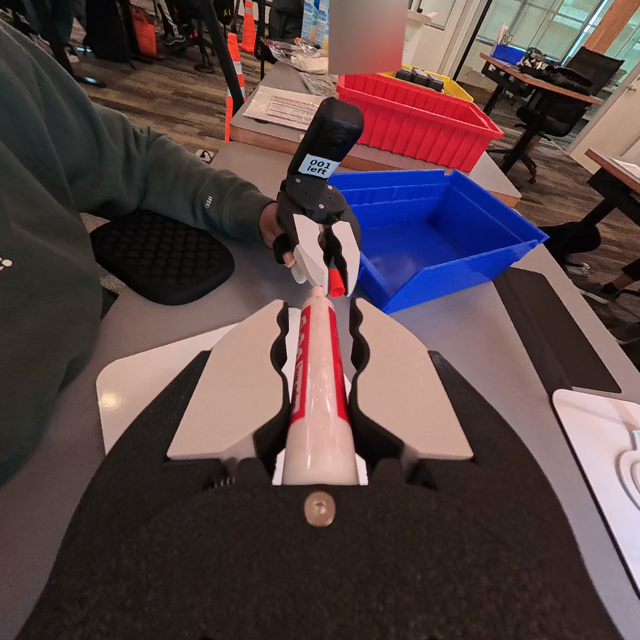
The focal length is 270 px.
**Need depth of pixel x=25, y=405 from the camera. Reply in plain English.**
It's about 20.8 cm away.

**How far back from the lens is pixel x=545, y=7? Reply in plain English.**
About 441.3 cm from the camera.

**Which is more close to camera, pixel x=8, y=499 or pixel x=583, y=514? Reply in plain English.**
Pixel x=8, y=499, I think.

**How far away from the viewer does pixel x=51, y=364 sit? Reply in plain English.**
Somewhere near 23.0 cm.

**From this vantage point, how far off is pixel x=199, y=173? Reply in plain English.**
I'd estimate 37.5 cm.

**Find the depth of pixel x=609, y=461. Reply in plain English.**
Around 31.4 cm.

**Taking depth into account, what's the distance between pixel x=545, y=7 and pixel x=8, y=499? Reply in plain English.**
Approximately 781.1 cm.

